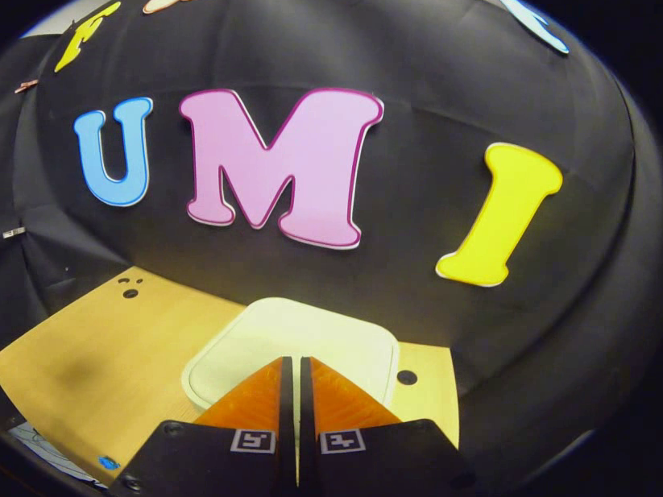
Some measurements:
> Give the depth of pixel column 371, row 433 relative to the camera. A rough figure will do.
around 0.06 m
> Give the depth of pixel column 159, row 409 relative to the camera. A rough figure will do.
around 0.32 m
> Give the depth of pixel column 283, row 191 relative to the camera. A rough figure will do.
around 0.41 m
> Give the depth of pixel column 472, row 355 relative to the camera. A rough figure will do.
around 0.57 m
